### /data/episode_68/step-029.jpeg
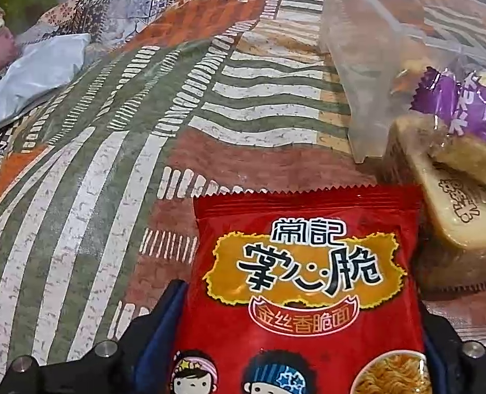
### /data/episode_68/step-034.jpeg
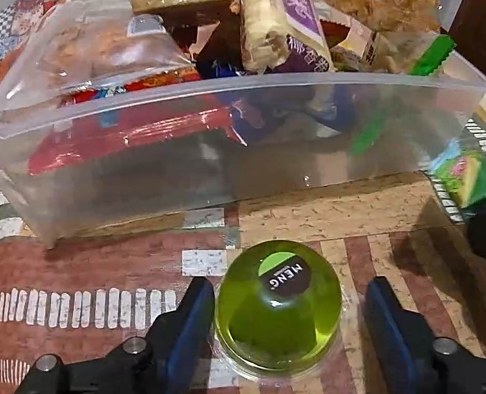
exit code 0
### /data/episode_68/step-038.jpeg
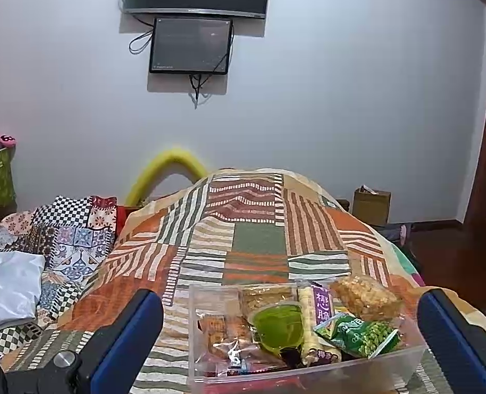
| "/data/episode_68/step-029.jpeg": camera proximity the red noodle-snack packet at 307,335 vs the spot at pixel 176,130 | The red noodle-snack packet at 307,335. |
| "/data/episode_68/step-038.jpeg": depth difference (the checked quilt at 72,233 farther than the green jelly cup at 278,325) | 69.2cm. |
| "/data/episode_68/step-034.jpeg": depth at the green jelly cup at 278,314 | 9.4cm. |
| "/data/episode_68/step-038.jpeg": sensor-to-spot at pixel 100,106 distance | 153.7cm. |
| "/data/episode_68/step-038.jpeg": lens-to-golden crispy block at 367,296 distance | 32.4cm. |
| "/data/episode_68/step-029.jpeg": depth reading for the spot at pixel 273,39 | 25.5cm. |
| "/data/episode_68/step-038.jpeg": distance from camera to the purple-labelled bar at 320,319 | 31.0cm. |
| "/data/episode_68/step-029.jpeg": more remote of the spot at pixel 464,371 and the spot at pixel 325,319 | The spot at pixel 325,319. |
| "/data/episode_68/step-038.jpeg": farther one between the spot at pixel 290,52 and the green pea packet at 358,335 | The spot at pixel 290,52. |
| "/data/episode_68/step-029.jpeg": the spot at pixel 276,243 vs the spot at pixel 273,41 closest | The spot at pixel 276,243. |
